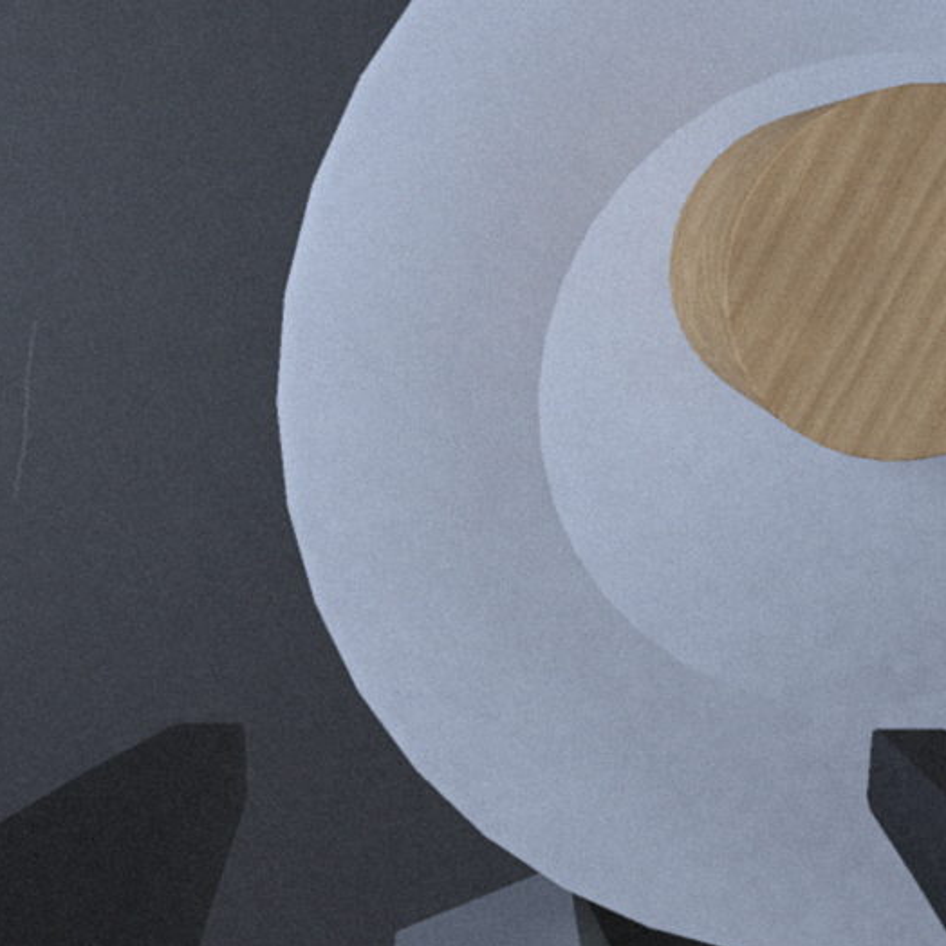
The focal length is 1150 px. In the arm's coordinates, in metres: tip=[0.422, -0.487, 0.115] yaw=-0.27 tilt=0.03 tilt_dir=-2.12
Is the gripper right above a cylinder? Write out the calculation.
Cylinder: pixel (889, 268)
Where the gripper would land: (518, 525)
Error right in the picture: about 0.044 m
Error up in the picture: about 0.046 m
Picture right, in the arm's axes = (cos(yaw), sin(yaw)) = (cos(-0.27), sin(-0.27)) = (0.964, -0.267)
Picture up, in the arm's axes = (-sin(yaw), cos(yaw)) = (0.267, 0.964)
Move = error right * picture right + error up * picture up = 0.044 * (0.964, -0.267) + 0.046 * (0.267, 0.964) = (0.055, 0.033) m
Goal = tip + move = (0.422, -0.487) + (0.055, 0.033) = (0.477, -0.454) m
Distance to move = sqrt(0.055^2 + 0.033^2) = 0.064 m
Lined up (within 0.02 m)? 0.064 >= 0.02, so no
